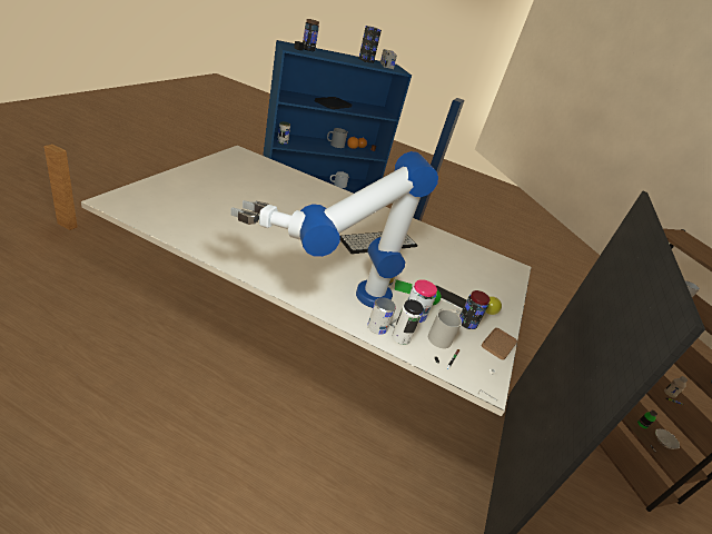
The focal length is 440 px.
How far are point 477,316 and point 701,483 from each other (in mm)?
1577

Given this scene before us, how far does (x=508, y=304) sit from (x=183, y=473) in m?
1.506

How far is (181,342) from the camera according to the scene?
232.8cm

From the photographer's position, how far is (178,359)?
2231 mm

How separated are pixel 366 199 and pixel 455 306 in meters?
0.692

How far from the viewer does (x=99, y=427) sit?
185.8 cm

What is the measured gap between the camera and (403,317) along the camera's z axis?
143.6cm

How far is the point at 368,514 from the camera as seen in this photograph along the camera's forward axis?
5.978 ft

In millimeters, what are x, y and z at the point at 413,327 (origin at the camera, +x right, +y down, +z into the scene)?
(188, 199, 1447)

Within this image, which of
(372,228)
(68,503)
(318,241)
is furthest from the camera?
(372,228)

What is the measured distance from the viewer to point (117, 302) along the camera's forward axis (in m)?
2.452

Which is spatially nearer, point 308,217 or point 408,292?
point 308,217

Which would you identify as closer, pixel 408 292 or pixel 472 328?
pixel 472 328

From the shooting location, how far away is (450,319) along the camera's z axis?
1555 millimetres

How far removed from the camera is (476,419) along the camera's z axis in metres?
2.358

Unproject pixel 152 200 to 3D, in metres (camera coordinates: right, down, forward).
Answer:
(-0.859, -0.280, 1.864)

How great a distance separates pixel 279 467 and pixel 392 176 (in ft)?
4.414

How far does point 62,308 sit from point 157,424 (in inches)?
36.06

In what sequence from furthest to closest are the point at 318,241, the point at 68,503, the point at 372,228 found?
the point at 372,228 > the point at 68,503 > the point at 318,241

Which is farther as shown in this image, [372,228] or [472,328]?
[372,228]

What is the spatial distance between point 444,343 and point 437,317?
0.095 m

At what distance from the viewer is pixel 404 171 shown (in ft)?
4.385

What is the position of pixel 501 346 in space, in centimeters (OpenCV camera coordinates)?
(52.8, 28.9, 160.4)
